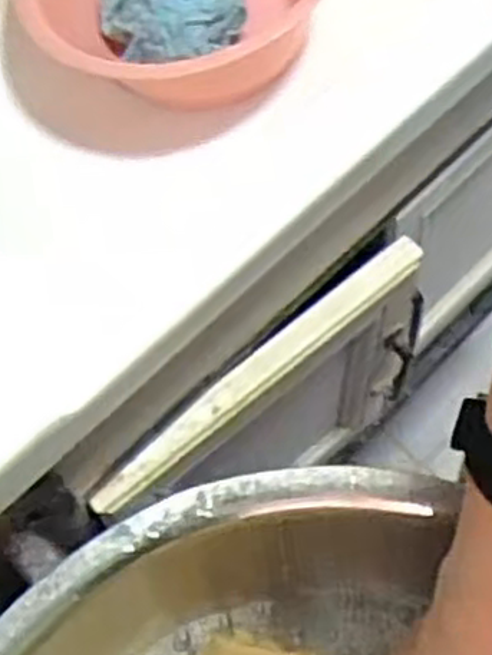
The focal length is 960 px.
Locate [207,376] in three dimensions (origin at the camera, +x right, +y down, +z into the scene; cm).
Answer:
(-2.2, 2.6, 54.6)

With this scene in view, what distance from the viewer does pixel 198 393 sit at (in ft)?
1.795

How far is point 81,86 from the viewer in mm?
617

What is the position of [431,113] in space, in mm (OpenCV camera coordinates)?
(99, -114, 500)

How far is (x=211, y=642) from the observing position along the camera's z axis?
497 mm

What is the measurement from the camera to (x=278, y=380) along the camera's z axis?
57.3cm

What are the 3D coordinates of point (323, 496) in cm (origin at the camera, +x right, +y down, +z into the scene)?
(3.6, 7.6, 45.6)

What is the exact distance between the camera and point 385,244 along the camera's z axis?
59.8 centimetres

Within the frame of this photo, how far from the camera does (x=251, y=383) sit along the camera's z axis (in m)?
0.565

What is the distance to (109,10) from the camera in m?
0.665

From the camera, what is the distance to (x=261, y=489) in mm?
453

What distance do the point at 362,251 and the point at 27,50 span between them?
0.251m

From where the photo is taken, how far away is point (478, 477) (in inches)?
14.23
